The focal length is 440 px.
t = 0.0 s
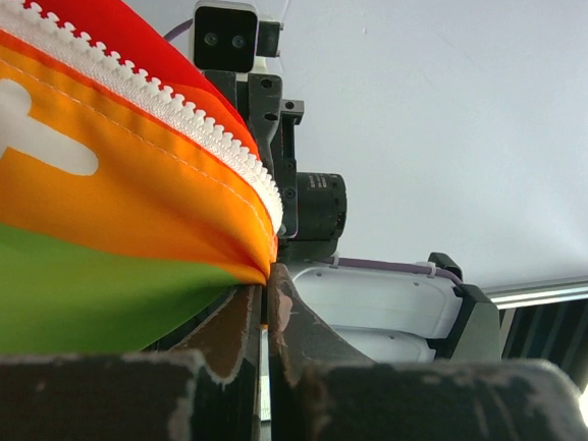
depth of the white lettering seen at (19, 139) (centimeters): 10.5
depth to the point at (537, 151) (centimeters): 74.1
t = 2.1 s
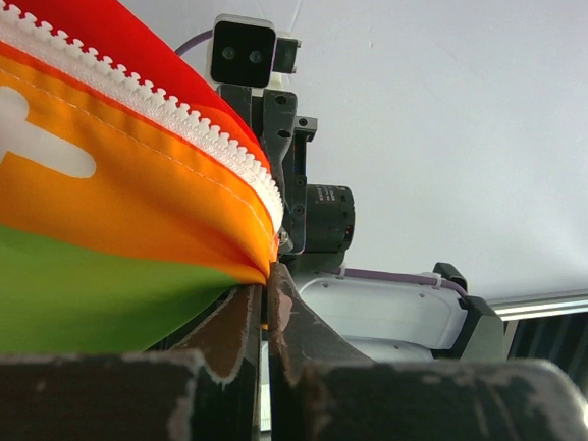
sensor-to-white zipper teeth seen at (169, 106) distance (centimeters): 11.2
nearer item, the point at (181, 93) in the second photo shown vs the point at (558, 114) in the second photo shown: point at (181, 93) in the second photo shown
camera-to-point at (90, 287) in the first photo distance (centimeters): 12.2
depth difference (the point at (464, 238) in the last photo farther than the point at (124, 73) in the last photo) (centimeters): 67.1
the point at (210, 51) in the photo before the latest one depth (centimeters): 29.3
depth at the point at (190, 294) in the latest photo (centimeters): 12.6
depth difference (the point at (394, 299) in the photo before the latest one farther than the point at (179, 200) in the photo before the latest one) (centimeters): 29.1
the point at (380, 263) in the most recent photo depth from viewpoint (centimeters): 76.4
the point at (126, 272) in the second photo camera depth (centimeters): 12.3
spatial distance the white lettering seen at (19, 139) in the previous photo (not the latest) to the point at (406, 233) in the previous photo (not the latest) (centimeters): 70.4
